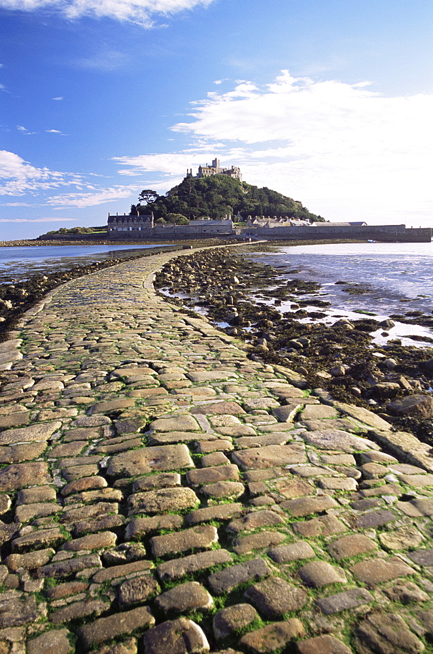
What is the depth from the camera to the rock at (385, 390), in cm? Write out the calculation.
Edges: (370, 390), (400, 390)
Actual span across the view ~ 35.0 cm
Span in pixels = 400 - 370 = 30 px
Focal length ~ 410 px
Distance from the camera = focal length * actual span / span in pixels = 410 * 35.0 / 30 = 478.3 cm
